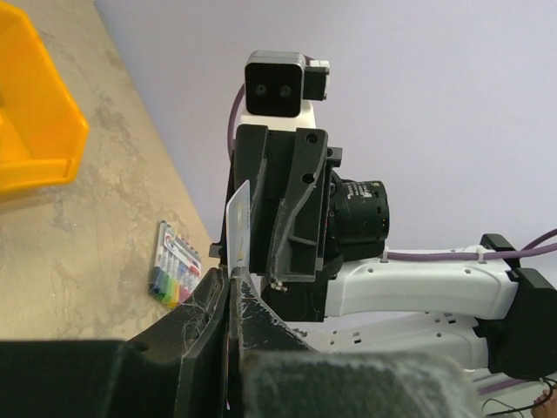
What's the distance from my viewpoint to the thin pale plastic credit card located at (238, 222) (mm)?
153 millimeters
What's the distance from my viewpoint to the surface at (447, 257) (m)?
0.387 meters
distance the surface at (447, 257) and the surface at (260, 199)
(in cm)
23.7 centimeters
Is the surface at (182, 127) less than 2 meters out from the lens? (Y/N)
Y
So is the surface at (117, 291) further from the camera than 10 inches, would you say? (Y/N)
Y
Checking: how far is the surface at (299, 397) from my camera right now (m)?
0.030 meters
